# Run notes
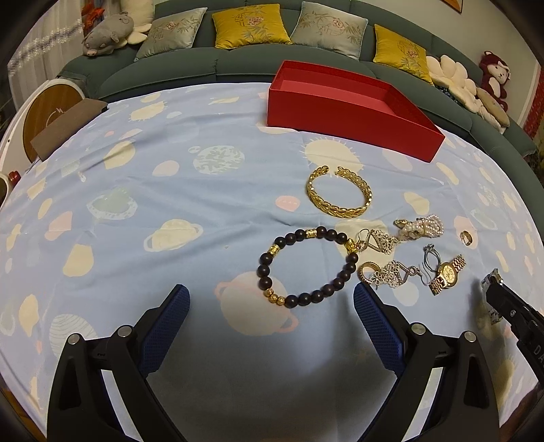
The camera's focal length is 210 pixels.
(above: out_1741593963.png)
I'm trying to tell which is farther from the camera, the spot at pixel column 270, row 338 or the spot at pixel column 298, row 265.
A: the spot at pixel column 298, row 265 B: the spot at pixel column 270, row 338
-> A: the spot at pixel column 298, row 265
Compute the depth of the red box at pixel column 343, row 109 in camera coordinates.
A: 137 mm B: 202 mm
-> B: 202 mm
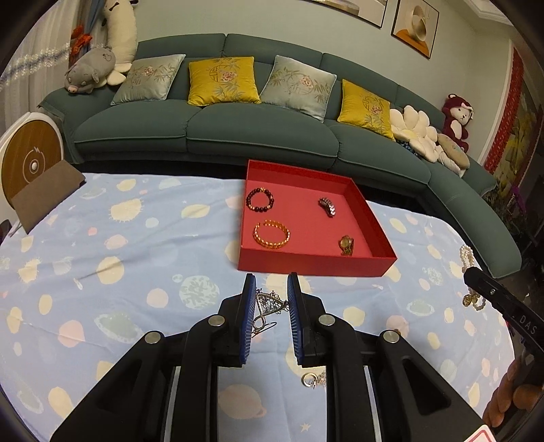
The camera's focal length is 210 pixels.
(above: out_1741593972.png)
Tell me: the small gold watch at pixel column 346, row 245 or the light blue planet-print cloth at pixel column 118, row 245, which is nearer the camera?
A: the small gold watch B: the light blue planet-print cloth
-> B: the light blue planet-print cloth
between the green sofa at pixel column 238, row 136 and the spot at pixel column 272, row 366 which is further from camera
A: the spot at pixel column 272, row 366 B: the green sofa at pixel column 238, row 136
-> B: the green sofa at pixel column 238, row 136
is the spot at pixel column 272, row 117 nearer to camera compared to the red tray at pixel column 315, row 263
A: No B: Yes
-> A: No
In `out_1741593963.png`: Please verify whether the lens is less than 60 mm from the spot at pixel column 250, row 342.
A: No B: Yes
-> A: No
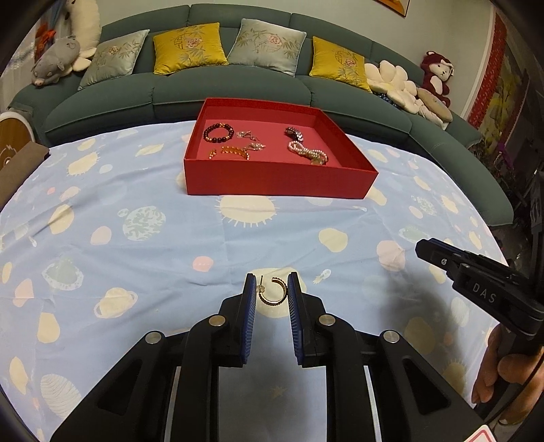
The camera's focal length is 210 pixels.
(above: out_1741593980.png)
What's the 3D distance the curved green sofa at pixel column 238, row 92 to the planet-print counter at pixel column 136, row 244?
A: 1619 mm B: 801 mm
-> B: 801 mm
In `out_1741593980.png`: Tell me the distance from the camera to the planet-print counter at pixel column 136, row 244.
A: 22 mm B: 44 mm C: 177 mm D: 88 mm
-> C: 177 mm
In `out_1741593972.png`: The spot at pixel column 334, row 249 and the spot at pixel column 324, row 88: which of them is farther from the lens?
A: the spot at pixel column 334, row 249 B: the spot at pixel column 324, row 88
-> B: the spot at pixel column 324, row 88
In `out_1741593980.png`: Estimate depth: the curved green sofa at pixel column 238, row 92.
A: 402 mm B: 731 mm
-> B: 731 mm
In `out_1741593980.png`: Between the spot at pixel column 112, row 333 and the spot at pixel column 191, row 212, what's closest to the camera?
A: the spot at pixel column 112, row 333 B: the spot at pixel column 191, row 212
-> A: the spot at pixel column 112, row 333
